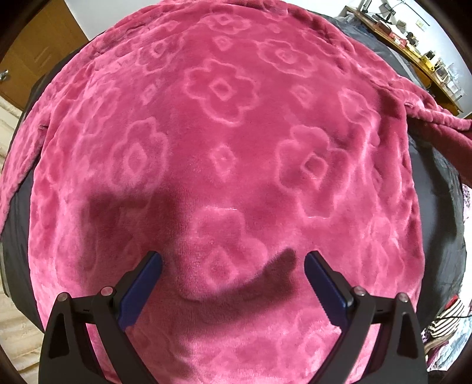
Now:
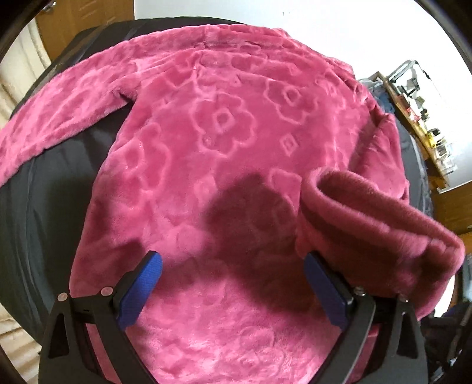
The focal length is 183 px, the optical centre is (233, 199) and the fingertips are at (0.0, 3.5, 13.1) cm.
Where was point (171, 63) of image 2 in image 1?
[70, 84]
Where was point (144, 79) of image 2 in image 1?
[52, 108]
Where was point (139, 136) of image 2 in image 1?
[46, 150]
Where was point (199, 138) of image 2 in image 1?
[80, 130]
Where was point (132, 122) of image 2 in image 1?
[46, 141]
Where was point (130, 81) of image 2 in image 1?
[46, 114]
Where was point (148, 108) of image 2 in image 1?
[56, 127]
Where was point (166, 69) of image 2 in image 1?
[67, 91]
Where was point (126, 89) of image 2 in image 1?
[45, 120]
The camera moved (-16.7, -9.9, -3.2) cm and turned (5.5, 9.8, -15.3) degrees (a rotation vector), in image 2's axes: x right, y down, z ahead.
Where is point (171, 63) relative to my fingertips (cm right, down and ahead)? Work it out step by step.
Same point in image 1: (70, 84)
Lens distortion: too large to triangulate
Depth by eye ≈ 18.5 cm
Right of the camera ≈ -8.5 cm
Down from the camera ≈ -18.3 cm
Offset = (right, down, depth) − fingertips = (-8.5, -18.3, 18.5) − (0.0, 3.5, 13.1) = (-8.5, -21.8, 5.4) cm
Is that point where the fingertips would close? no
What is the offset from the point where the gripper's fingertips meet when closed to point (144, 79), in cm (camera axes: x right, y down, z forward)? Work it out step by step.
Same point in image 1: (52, 108)
Lens distortion: too large to triangulate
Depth by eye ≈ 17.1 cm
Right of the camera ≈ -11.2 cm
Down from the camera ≈ -15.0 cm
Offset = (right, down, depth) − fingertips = (-11.2, -15.0, 17.1) − (0.0, 3.5, 13.1) = (-11.2, -18.5, 4.0) cm
Is that point where the fingertips would close? no
